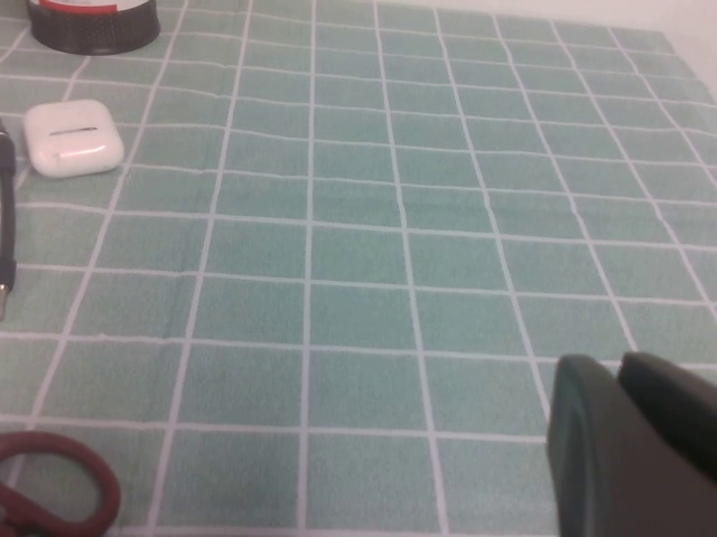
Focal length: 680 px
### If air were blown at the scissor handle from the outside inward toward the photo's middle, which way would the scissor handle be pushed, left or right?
Right.

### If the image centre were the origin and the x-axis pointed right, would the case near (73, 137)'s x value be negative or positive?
Negative.

